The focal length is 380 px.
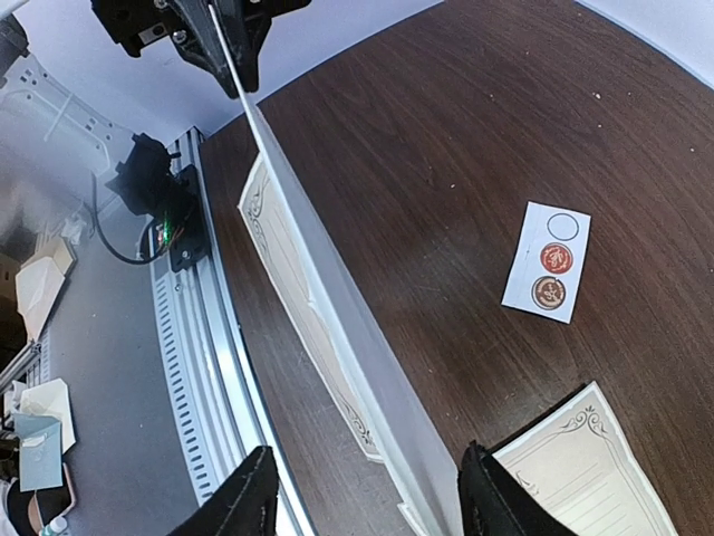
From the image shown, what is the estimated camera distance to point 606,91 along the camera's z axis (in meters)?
0.383

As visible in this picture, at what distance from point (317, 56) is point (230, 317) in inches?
18.79

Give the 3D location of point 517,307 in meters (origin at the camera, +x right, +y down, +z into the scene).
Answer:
(0.141, 0.038, 0.325)

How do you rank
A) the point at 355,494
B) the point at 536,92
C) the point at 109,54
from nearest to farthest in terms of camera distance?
the point at 355,494, the point at 536,92, the point at 109,54

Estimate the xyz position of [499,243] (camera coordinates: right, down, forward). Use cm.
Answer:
(13.4, -2.1, 35.6)

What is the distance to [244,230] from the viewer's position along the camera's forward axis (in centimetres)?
47.8

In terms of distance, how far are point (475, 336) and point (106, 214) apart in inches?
27.97

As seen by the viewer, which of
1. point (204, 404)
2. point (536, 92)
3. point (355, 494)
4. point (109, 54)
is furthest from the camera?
point (109, 54)

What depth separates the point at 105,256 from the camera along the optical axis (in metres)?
0.582

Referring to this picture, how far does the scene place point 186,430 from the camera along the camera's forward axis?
38.3cm

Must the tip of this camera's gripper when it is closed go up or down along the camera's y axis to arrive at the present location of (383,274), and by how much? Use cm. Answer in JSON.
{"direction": "up", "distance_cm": 4.6}

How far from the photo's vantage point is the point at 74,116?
327 mm

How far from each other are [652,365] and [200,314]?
49.7 centimetres

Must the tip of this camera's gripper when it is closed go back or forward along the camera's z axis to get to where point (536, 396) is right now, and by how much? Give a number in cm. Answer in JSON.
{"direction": "forward", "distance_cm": 19.6}

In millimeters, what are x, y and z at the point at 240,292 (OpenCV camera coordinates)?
(-147, 32, 439)

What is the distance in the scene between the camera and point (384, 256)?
1.289 ft

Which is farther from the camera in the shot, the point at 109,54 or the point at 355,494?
the point at 109,54

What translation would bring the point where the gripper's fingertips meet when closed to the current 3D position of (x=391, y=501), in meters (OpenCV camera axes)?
(0.024, 0.154, 0.197)

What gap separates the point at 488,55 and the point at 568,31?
0.484 feet

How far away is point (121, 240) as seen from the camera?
58.0cm

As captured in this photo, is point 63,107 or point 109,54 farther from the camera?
point 109,54

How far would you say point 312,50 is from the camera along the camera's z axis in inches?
23.47

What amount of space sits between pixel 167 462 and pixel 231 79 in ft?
1.459

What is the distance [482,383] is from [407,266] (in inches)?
5.41

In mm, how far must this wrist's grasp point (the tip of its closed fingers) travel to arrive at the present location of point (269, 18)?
180

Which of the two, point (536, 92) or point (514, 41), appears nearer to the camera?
point (536, 92)

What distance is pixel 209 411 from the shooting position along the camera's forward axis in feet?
1.262
